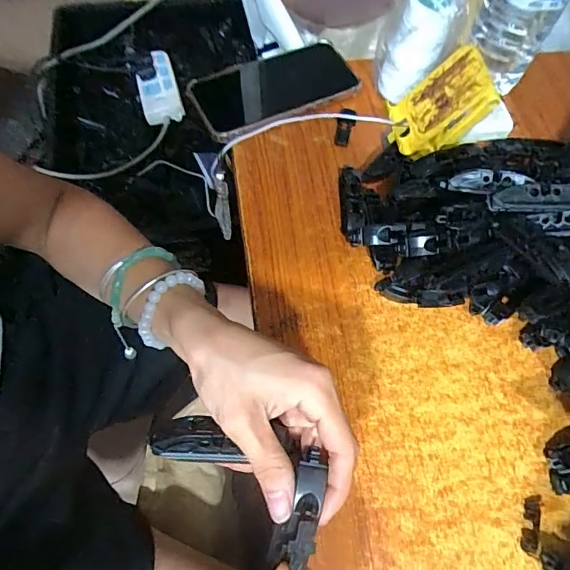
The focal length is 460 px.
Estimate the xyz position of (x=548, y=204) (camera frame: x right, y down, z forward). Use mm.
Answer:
(201, -61, 349)

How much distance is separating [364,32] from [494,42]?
329 mm

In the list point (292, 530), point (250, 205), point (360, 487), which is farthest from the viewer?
point (250, 205)

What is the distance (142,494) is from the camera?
20.44 inches

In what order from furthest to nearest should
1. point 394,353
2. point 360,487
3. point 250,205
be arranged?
point 250,205 → point 394,353 → point 360,487

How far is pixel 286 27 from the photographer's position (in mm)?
715

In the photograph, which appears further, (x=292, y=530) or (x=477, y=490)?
(x=477, y=490)

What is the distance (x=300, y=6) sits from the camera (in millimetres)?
761

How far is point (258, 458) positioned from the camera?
233 millimetres

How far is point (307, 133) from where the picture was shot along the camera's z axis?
459 mm

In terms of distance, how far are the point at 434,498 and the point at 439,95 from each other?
1.087ft

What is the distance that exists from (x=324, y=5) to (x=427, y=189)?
505 mm

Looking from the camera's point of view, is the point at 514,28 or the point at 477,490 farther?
the point at 514,28

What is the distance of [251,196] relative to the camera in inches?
17.03

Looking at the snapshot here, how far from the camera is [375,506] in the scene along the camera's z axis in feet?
1.042

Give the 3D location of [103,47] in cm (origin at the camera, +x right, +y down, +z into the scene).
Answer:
(-38.6, -50.5, 97.2)

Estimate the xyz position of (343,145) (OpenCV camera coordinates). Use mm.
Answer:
(59, -141, 463)

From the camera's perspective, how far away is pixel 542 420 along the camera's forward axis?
35.2 cm

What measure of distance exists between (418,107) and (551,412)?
0.284 metres

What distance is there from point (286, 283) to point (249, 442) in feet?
0.591

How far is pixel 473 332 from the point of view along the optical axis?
14.99 inches

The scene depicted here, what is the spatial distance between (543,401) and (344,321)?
0.167 m

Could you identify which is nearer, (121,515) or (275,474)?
(275,474)
